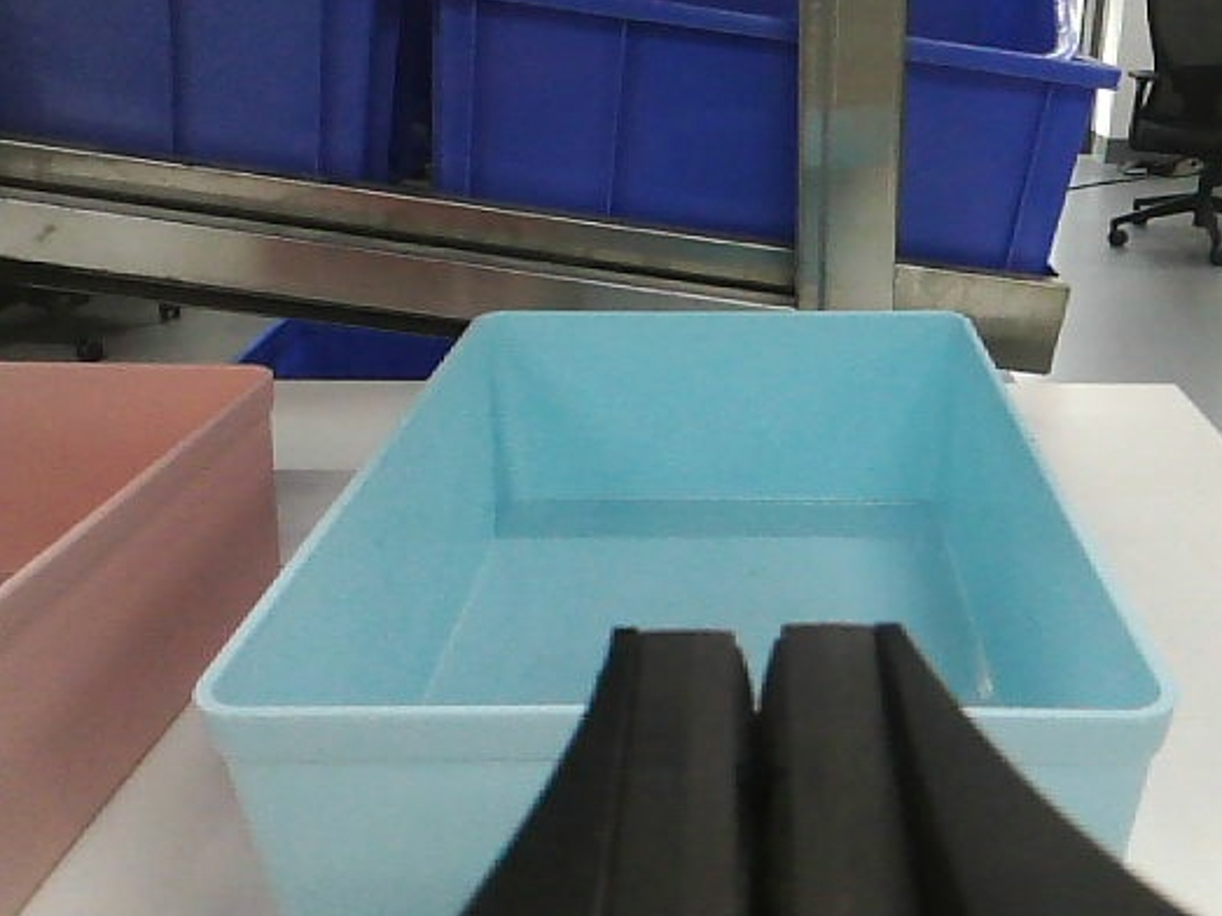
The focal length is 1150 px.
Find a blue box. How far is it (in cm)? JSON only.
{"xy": [751, 475], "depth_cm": 56.7}
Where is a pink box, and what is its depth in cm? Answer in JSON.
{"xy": [139, 547], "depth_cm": 38.7}
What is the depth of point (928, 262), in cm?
75.2
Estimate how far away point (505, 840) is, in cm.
29.2
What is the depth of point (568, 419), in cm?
55.8
